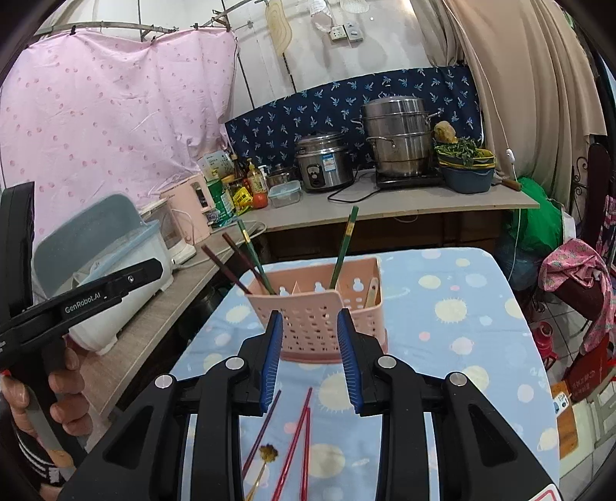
The estimated depth of the spot at (x=116, y=355) from the camera is 379 mm.
The spot at (x=130, y=220) and the spot at (x=265, y=61) sit about 1196 mm from each other.
The spot at (x=236, y=328) is at a depth of 489 mm.
The spot at (x=295, y=89) has a depth from the camera of 1134 mm.
The image puts the spot at (x=265, y=61) at a depth of 1052 mm.
